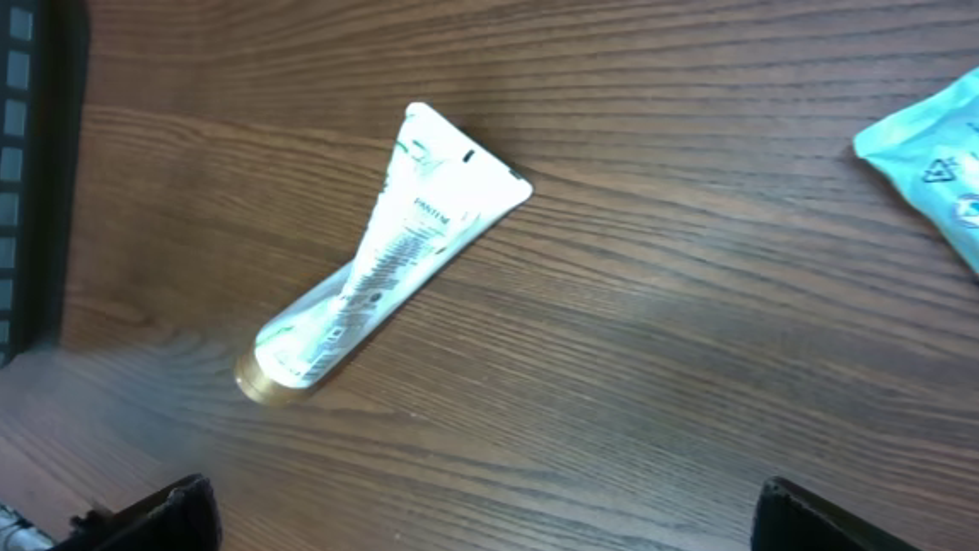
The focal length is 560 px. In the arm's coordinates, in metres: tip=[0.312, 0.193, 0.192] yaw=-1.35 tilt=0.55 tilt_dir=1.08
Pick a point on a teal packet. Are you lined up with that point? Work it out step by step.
Teal packet: at (949, 147)
Where the gripper would land: (654, 346)
Error right in the picture ≈ 0.106 m
Error up in the picture ≈ 0.085 m
Picture right, in the arm's axes = (cos(yaw), sin(yaw)) = (cos(-1.35), sin(-1.35)) = (0.219, -0.976)
Picture up, in the arm's axes = (-sin(yaw), cos(yaw)) = (0.976, 0.219)
Move = error right * picture right + error up * picture up = 0.106 * (0.219, -0.976) + 0.085 * (0.976, 0.219) = (0.106, -0.085) m
Target = tip + move = (0.312, 0.193) + (0.106, -0.085) = (0.418, 0.108) m
Distance to move = sqrt(0.106^2 + (-0.085)^2) = 0.136 m
Lined up (within 0.02 m)? 0.136 >= 0.02, so no
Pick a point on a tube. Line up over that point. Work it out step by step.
Tube: at (451, 190)
Where the gripper would land: (654, 346)
Error right in the picture ≈ -0.098 m
Error up in the picture ≈ 0.078 m
Picture right, in the arm's axes = (cos(yaw), sin(yaw)) = (cos(-1.35), sin(-1.35)) = (0.219, -0.976)
Picture up, in the arm's axes = (-sin(yaw), cos(yaw)) = (0.976, 0.219)
Move = error right * picture right + error up * picture up = -0.098 * (0.219, -0.976) + 0.078 * (0.976, 0.219) = (0.055, 0.113) m
Target = tip + move = (0.312, 0.193) + (0.055, 0.113) = (0.367, 0.306) m
Distance to move = sqrt(0.055^2 + 0.113^2) = 0.126 m
Already lined up (within 0.02 m)? 0.126 >= 0.02, so no
